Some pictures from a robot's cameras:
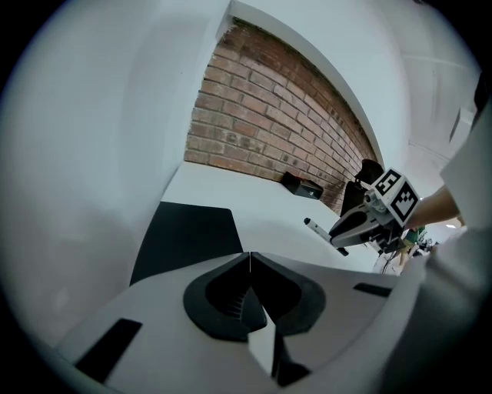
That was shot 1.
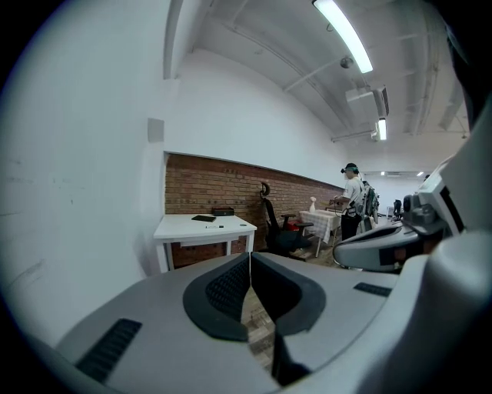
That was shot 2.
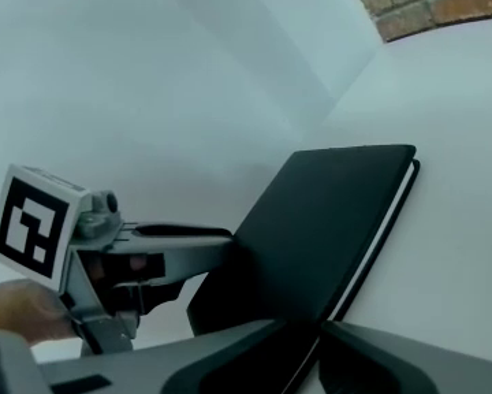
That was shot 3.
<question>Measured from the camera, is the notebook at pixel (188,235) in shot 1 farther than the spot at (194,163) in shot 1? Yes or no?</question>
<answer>no</answer>
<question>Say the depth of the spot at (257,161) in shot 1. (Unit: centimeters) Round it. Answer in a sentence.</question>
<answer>The spot at (257,161) in shot 1 appears at a camera distance of 58 centimeters.</answer>
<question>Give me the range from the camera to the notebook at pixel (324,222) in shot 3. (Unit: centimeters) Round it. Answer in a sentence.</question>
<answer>Measured from the camera, the notebook at pixel (324,222) in shot 3 is 13 centimeters away.</answer>
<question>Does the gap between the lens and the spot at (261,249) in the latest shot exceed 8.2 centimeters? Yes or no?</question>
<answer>yes</answer>
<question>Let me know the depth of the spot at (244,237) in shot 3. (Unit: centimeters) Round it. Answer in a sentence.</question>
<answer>The estimated depth of the spot at (244,237) in shot 3 from the camera is 20 centimeters.</answer>
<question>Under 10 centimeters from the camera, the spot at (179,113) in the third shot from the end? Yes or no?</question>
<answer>no</answer>
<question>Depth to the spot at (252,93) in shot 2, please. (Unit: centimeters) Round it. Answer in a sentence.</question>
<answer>The distance between the lens and the spot at (252,93) in shot 2 is 144 centimeters.</answer>
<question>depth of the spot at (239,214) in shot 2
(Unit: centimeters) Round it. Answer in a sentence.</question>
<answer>The spot at (239,214) in shot 2 has a depth from the camera of 160 centimeters.</answer>
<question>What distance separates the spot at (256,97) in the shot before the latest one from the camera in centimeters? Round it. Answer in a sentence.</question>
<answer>In camera coordinates, the spot at (256,97) in the shot before the latest one has a depth of 149 centimeters.</answer>
